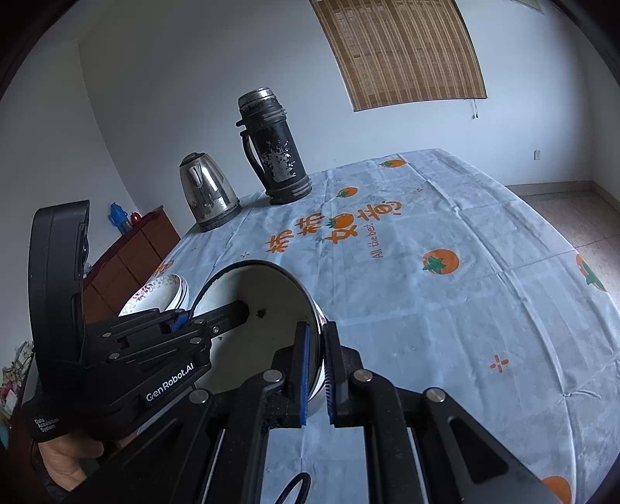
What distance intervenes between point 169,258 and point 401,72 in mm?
1931

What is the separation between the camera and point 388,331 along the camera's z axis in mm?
244

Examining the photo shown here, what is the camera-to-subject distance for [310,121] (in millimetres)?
1596

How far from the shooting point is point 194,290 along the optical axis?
0.446 m

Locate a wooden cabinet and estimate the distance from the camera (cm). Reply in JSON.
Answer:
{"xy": [132, 252], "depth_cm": 178.4}

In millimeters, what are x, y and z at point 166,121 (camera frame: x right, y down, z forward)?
(-1360, -1355, 1600)

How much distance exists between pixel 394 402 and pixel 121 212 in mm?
2906

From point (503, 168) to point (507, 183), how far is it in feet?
0.554

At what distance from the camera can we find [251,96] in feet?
1.562

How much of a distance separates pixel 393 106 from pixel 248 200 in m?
1.425

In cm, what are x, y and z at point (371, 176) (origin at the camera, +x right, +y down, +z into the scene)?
(16.7, -25.6, 62.5)

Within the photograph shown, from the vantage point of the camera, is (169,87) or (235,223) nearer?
(235,223)

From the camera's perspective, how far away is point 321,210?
533 mm

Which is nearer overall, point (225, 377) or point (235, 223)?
point (225, 377)

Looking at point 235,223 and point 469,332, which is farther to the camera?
point 235,223

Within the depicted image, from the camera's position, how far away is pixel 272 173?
602 millimetres

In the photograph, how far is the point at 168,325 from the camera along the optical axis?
0.147m

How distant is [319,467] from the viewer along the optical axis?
15.1cm
